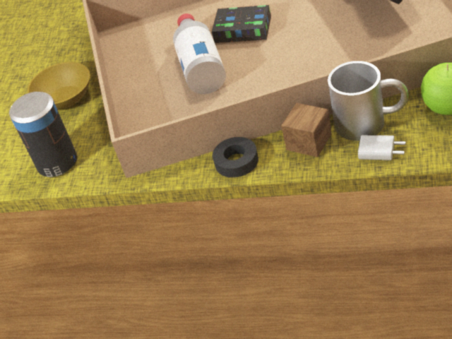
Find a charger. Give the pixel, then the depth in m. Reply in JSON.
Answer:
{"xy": [378, 147], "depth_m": 1.197}

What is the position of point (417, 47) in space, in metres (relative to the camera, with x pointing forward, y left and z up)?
(1.238, -0.277, 0.176)

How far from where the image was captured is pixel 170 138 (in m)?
1.246

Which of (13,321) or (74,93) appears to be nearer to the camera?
(74,93)

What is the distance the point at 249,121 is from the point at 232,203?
1.072 meters

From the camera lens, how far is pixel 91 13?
5.021 ft

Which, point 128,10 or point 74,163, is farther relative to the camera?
point 128,10

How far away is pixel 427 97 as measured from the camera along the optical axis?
1210 millimetres

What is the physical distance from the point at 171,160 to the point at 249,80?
0.202m

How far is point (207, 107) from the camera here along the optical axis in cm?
134.9

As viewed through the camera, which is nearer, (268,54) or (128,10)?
(268,54)

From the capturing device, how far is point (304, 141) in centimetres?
121.7

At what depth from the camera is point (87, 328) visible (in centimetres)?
211.7

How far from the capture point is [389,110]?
4.044 feet

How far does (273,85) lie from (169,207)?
1.050 meters

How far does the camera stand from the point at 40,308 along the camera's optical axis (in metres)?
2.193

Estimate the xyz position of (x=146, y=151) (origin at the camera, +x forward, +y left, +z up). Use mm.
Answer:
(1252, 116, 26)

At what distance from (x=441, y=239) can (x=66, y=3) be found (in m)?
1.062
